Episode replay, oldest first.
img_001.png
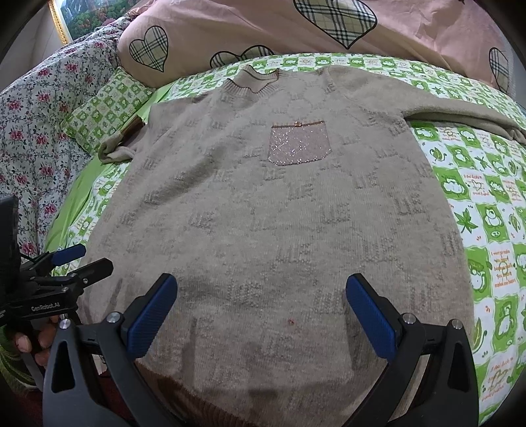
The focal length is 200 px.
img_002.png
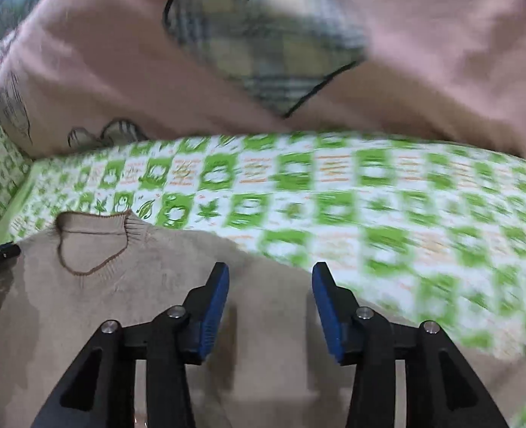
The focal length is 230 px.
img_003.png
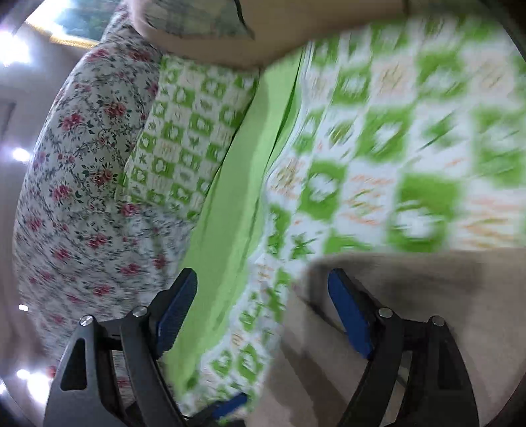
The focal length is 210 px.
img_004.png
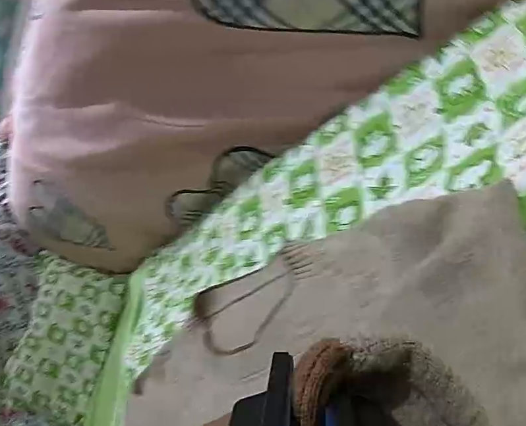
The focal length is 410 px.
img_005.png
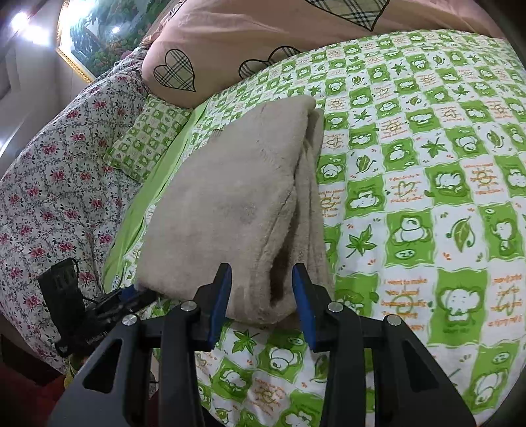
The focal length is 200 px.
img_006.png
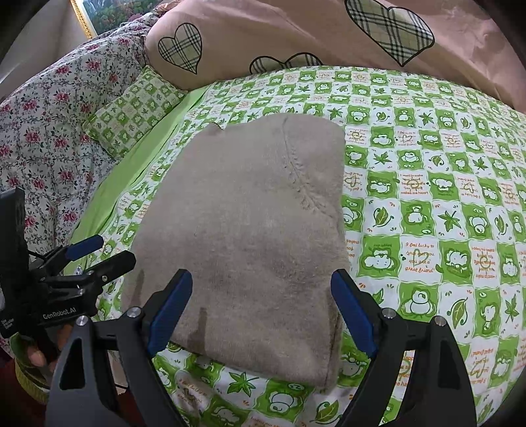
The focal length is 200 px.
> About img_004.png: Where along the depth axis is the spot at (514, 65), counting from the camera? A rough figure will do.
From where the picture was taken, the spot at (514, 65) is about 192 millimetres away.
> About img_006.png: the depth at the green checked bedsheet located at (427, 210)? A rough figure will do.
The z-distance from the camera to the green checked bedsheet located at (427, 210) is 159 millimetres.
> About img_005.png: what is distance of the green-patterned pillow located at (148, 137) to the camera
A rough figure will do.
The camera sees the green-patterned pillow located at (148, 137) at a depth of 630 millimetres.
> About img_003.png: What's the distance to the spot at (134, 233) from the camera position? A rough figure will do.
Relative to the camera, the spot at (134, 233) sits at a depth of 423 millimetres.
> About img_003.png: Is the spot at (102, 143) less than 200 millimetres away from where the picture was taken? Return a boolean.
false
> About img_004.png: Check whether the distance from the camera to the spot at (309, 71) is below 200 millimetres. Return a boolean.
false
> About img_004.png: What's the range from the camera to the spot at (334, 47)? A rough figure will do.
Measured from the camera, the spot at (334, 47) is 326 millimetres away.
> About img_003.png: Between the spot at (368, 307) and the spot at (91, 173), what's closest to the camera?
Between the spot at (368, 307) and the spot at (91, 173), the one more in the foreground is the spot at (368, 307).
